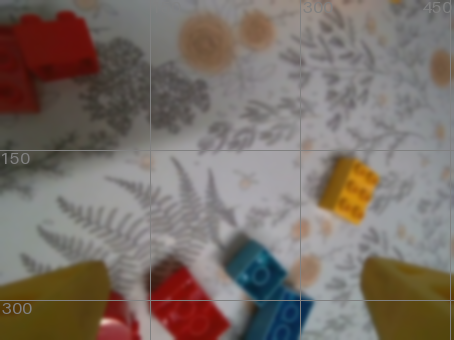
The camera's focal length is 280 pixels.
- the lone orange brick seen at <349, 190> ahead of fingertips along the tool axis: 125 mm.
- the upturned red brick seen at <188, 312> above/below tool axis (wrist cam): 87 mm down.
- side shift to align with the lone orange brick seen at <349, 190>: 95 mm right.
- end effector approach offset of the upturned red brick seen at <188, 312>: 50 mm.
